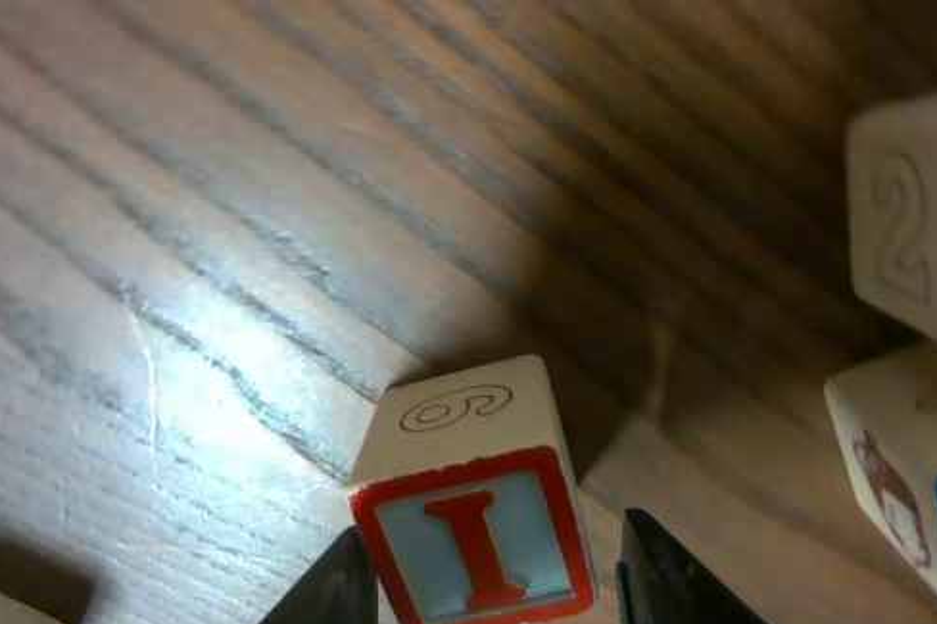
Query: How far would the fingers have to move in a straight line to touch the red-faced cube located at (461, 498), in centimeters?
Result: I estimate 1.8 centimeters.
